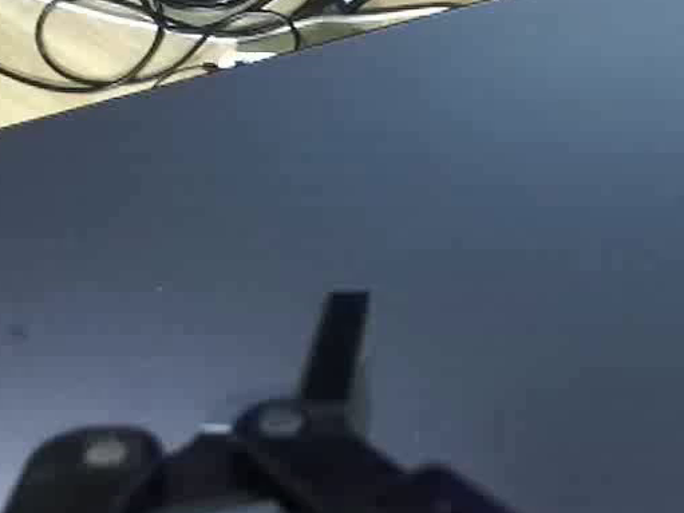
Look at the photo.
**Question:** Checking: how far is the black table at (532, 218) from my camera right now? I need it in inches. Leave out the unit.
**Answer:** 21.3

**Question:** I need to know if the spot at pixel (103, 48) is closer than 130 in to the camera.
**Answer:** Yes

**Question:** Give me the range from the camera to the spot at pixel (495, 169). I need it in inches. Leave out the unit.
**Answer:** 21.4

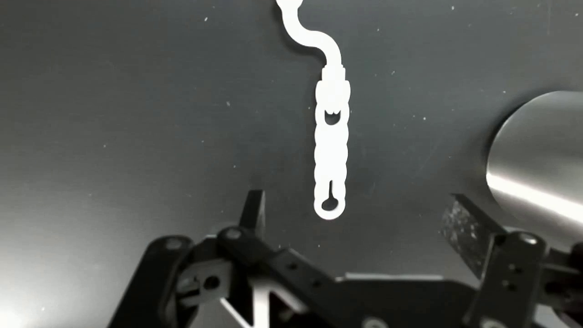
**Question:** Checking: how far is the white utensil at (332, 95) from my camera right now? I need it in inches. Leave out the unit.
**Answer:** 8.9

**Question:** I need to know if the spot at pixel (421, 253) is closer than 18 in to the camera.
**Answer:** Yes

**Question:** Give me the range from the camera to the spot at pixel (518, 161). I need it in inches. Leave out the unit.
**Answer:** 8.6

